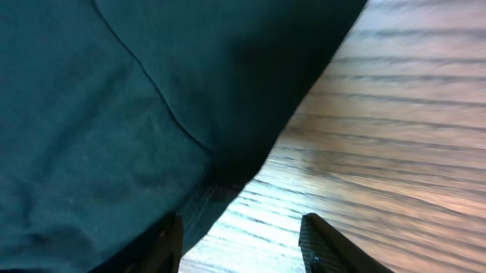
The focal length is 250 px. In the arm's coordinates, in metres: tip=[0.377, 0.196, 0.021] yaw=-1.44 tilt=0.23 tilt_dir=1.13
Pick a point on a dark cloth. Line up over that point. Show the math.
Dark cloth: pixel (154, 86)
Going straight down, the gripper lands at: (252, 187)
Gap right in the image ≈ -0.049 m
Gap up in the image ≈ 0.048 m
Image right, in the arm's axes = (cos(yaw), sin(yaw)) = (cos(-1.44), sin(-1.44)) = (0.130, -0.991)
Image up, in the arm's axes = (-sin(yaw), cos(yaw)) = (0.991, 0.130)
Move = gap right × image right + gap up × image up = -0.049 × (0.130, -0.991) + 0.048 × (0.991, 0.130) = (0.041, 0.055) m
Target = tip + move = (0.377, 0.196) + (0.041, 0.055) = (0.418, 0.251) m
Distance to move = √(0.041² + 0.055²) = 0.069 m
Lined up before moving (within 0.02 m)? 0.069 ≥ 0.02, so no
